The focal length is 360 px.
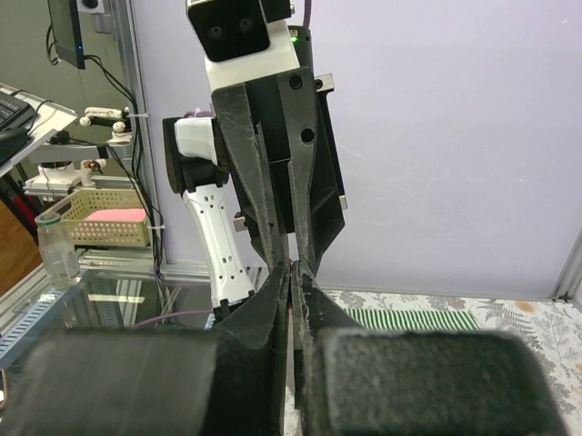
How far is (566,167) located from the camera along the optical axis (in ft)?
2.486

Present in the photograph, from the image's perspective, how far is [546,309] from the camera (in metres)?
0.809

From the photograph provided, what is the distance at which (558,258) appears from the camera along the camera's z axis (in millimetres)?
857

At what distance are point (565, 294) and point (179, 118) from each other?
981mm

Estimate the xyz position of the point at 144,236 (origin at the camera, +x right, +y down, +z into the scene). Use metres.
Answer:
(-0.395, 0.038, 0.934)

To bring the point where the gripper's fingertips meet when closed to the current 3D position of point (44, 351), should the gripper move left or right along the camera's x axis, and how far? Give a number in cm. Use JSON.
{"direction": "left", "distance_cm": 2.3}

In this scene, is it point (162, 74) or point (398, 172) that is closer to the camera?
point (162, 74)

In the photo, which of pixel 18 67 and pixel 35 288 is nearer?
pixel 35 288

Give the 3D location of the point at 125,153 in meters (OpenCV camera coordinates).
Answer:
(-0.363, -0.148, 0.760)

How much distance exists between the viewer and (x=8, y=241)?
1940 mm

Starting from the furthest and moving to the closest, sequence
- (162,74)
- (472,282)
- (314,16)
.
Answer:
(472,282) > (162,74) > (314,16)

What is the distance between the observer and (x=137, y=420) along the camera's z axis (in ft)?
0.097

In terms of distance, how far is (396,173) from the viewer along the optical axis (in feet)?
2.573

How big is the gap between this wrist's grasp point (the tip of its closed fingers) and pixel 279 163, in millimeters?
83

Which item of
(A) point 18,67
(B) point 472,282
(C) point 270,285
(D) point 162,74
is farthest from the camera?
(A) point 18,67

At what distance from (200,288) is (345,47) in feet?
2.037

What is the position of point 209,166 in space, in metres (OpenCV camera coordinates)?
(-0.135, -0.089, 0.571)

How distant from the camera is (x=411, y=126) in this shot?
29.04 inches

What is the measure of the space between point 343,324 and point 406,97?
0.723m

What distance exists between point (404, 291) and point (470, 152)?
35.8 cm

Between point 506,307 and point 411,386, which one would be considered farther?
point 506,307

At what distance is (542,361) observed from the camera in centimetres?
67.2

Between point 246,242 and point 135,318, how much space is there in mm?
336

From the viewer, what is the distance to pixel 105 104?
7.102 feet

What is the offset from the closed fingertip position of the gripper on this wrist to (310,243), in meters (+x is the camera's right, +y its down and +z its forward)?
(0.009, -0.008, 0.025)

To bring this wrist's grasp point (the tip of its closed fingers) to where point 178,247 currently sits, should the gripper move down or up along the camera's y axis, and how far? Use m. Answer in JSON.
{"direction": "down", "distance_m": 0.045}

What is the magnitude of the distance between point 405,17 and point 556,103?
0.351 m
